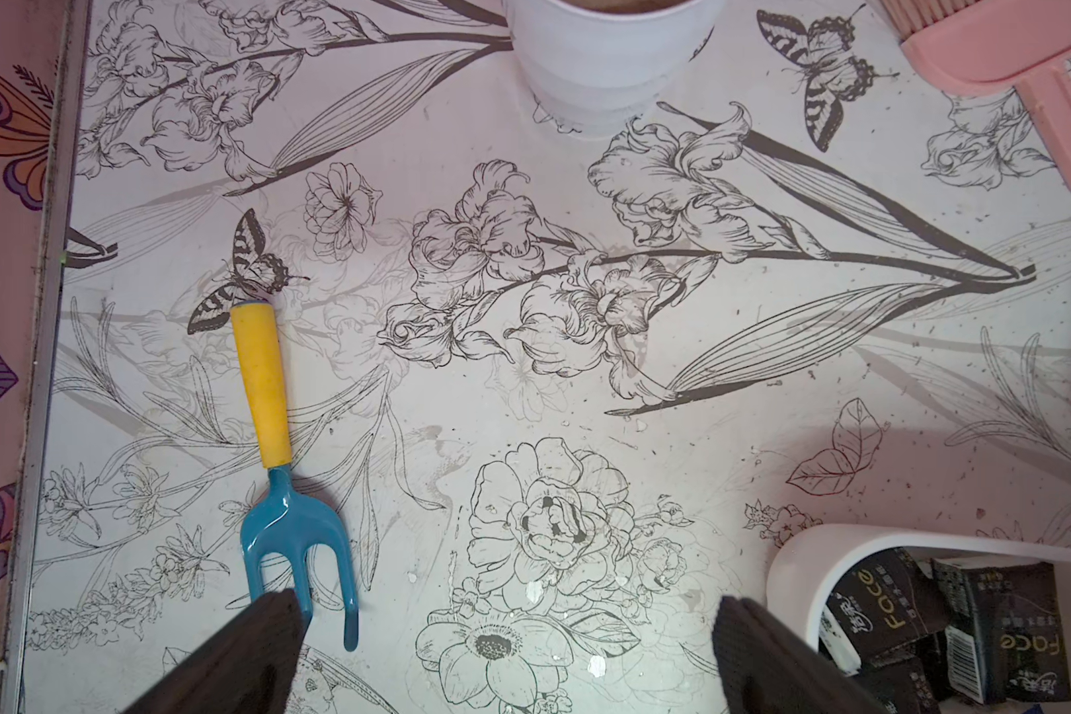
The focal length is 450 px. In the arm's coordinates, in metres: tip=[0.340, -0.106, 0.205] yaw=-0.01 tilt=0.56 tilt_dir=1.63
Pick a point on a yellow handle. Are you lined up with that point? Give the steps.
Yellow handle: pixel (254, 314)
Where the gripper would land: (528, 480)
Error right in the picture ≈ -0.177 m
Error up in the picture ≈ 0.101 m
Picture right, in the arm's axes = (cos(yaw), sin(yaw)) = (cos(-0.01), sin(-0.01)) = (1.000, -0.010)
Picture up, in the arm's axes = (-sin(yaw), cos(yaw)) = (0.010, 1.000)
Move = error right · picture right + error up · picture up = -0.177 · (1.000, -0.010) + 0.101 · (0.010, 1.000) = (-0.176, 0.103) m
Goal = tip + move = (0.340, -0.106) + (-0.176, 0.103) = (0.164, -0.003) m
Length of the move = √((-0.176)² + 0.103²) = 0.204 m
Lined up (within 0.02 m)? 0.204 ≥ 0.02, so no
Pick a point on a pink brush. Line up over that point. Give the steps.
Pink brush: pixel (990, 36)
Where the gripper would land: (528, 480)
Error right in the picture ≈ 0.293 m
Error up in the picture ≈ 0.262 m
Picture right, in the arm's axes = (cos(yaw), sin(yaw)) = (cos(-0.01), sin(-0.01)) = (1.000, -0.010)
Picture up, in the arm's axes = (-sin(yaw), cos(yaw)) = (0.010, 1.000)
Move = error right · picture right + error up · picture up = 0.293 · (1.000, -0.010) + 0.262 · (0.010, 1.000) = (0.296, 0.259) m
Goal = tip + move = (0.340, -0.106) + (0.296, 0.259) = (0.636, 0.153) m
Length of the move = √(0.296² + 0.259²) = 0.393 m
Lined up before the move (within 0.02 m)? 0.393 ≥ 0.02, so no
